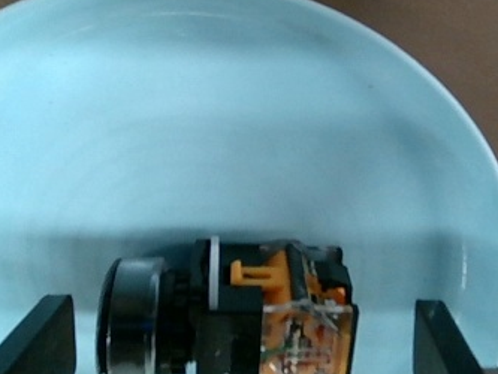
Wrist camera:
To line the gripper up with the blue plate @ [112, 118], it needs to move 37 millimetres left.
